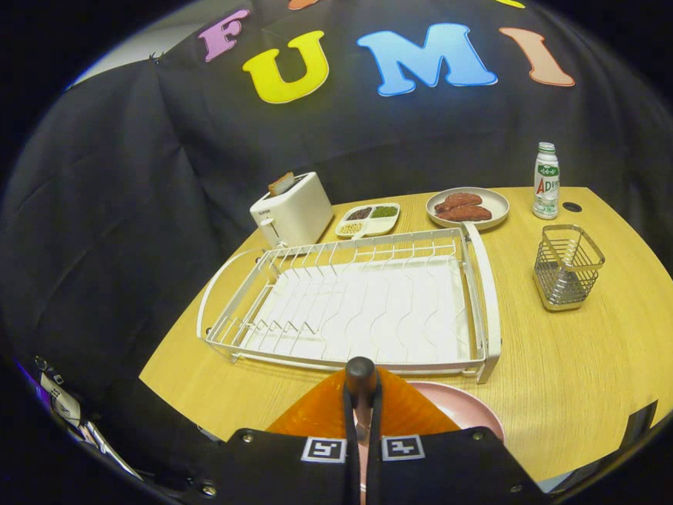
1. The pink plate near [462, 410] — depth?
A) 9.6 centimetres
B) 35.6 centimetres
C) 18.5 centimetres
C
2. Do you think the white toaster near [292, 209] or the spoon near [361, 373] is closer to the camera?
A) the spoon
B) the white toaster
A
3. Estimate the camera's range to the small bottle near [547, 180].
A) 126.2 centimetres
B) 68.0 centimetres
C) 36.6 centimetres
C
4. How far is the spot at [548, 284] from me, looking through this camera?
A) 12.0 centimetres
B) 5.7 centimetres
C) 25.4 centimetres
C
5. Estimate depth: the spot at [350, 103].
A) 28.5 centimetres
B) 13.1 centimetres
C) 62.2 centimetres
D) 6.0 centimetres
C
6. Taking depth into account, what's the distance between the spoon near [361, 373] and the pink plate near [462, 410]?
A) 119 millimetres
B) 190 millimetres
B
